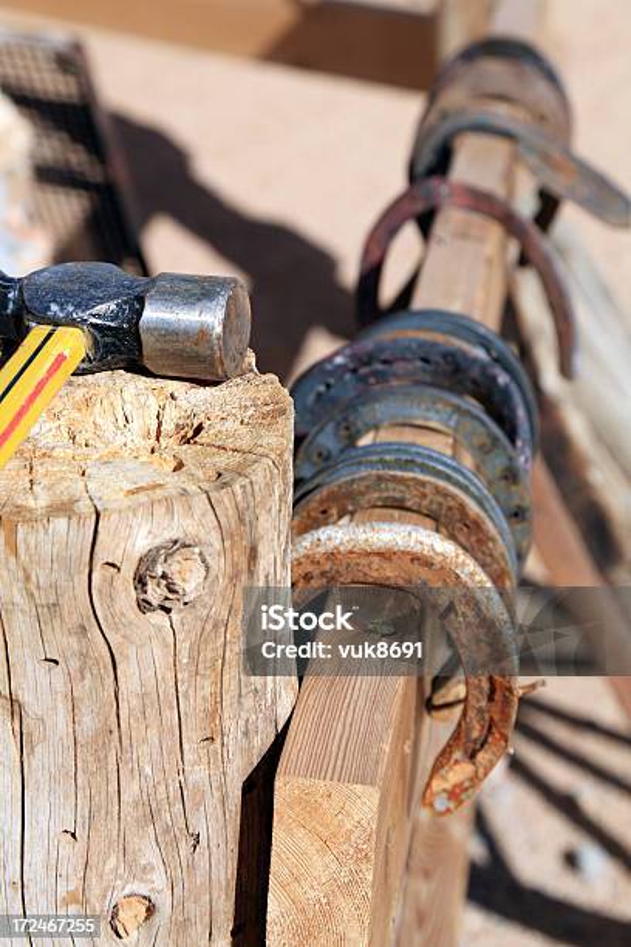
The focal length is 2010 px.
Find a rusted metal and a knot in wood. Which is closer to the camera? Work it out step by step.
Rusted metal: pixel (460, 619), depth ~ 95.4 cm
Knot in wood: pixel (170, 576), depth ~ 81.3 cm
Compare the depths: 81.3 < 95.4
Closer to the camera: knot in wood
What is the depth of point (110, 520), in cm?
80.0
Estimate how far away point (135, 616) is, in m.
0.819
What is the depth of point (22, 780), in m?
0.851
